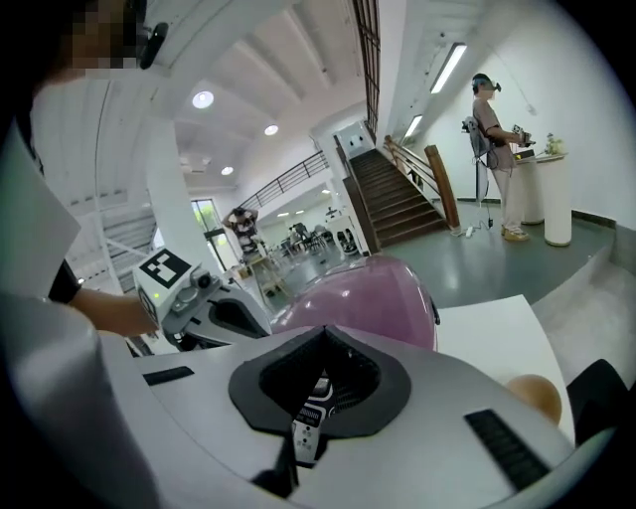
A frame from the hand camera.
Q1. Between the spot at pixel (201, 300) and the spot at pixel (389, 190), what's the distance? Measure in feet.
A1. 12.4 feet.

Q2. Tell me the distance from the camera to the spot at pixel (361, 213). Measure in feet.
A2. 7.4 feet.

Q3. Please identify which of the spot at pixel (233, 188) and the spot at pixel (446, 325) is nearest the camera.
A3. The spot at pixel (446, 325).

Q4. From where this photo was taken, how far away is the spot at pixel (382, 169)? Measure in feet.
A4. 12.8 feet.

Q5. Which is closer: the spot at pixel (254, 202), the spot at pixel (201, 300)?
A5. The spot at pixel (201, 300).

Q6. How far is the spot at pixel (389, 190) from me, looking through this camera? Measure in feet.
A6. 10.5 feet.

